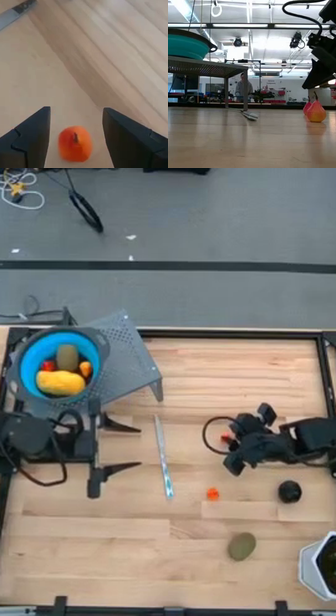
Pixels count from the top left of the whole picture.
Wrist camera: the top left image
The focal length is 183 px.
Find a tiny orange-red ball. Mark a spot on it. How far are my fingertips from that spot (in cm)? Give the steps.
Where the fingertips would meet: pixel (81, 113), depth ~ 10.9 cm
Tiny orange-red ball: pixel (75, 145), depth ~ 14.3 cm
Forward = object depth - fingertip depth = 14.3 - 10.9 = 3.4 cm
Right of the fingertips ~ -0.1 cm
Down from the fingertips ~ 3.1 cm
Straight-line distance = sqrt(forward**2 + right**2 + down**2) = sqrt(3.4**2 + (-0.1)**2 + 3.1**2) = 4.6 cm
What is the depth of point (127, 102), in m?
0.194
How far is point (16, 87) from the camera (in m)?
0.192
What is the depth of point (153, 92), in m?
0.201
